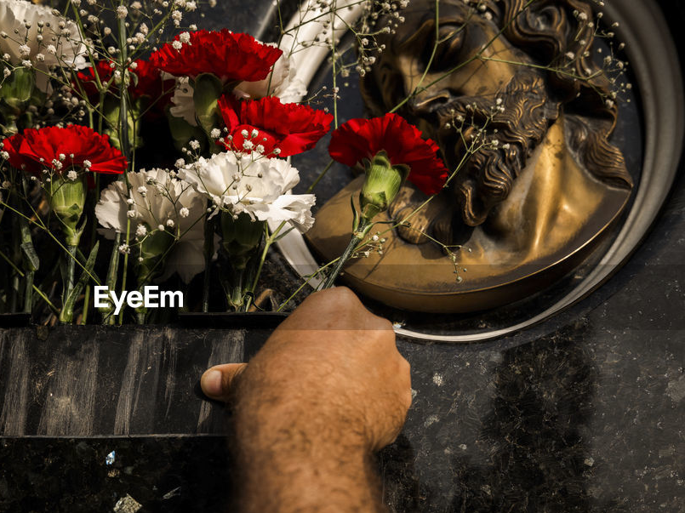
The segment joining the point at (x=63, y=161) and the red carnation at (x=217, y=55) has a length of 9.8 centimeters.
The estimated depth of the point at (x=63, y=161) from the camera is 41.7 centimeters.
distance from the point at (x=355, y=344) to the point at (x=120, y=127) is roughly 18.7 centimeters
